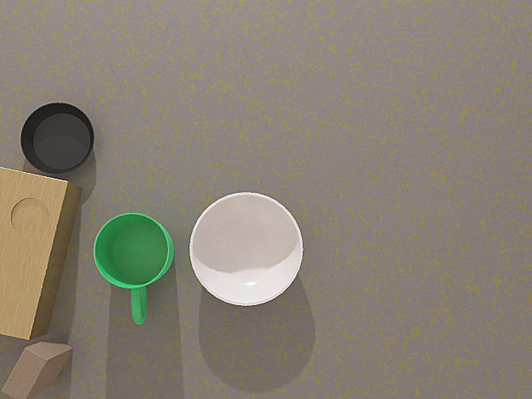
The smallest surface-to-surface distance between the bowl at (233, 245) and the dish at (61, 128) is 15.3 centimeters.
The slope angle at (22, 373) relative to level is 0°.
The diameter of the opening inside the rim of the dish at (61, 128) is 8.5 centimeters.
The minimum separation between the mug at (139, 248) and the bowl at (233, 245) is 2.0 centimeters.
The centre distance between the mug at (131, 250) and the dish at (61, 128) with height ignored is 16.8 centimeters.
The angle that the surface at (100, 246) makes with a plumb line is 2°.
